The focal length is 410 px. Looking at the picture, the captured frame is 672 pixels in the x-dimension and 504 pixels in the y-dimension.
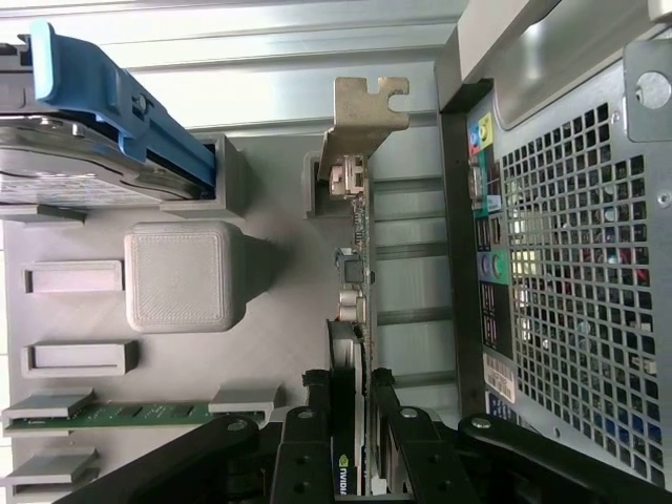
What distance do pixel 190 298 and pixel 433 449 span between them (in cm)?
6.7

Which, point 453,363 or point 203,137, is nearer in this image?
point 203,137

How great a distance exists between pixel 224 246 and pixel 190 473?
52 millimetres

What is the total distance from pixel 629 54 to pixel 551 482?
10.0cm

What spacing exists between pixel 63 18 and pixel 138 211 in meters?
0.129

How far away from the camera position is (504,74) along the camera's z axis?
19.0 cm

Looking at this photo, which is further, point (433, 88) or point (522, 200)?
point (433, 88)

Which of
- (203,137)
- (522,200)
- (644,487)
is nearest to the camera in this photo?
(644,487)

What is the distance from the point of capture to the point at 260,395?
0.234 meters

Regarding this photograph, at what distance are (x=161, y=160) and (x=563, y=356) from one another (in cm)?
16.6

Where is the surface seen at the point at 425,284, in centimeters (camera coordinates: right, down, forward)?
(5.5, 1.6, 25.2)

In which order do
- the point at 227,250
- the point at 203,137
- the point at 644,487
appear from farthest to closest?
the point at 203,137
the point at 227,250
the point at 644,487

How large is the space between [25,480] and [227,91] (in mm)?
244

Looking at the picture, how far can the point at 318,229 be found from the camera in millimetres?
246

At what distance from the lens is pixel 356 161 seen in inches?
6.10

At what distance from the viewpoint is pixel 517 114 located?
18.2cm

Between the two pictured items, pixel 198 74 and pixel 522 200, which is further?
pixel 198 74

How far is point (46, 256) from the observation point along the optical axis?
24.1 centimetres

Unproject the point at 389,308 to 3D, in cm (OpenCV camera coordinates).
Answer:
(3.3, 3.1, 25.2)

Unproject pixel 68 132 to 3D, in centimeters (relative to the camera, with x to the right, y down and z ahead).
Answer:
(-6.7, -3.1, 10.3)

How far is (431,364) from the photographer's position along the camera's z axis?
25.2 centimetres

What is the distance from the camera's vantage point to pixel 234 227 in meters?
0.113

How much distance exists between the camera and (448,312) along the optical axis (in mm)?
252
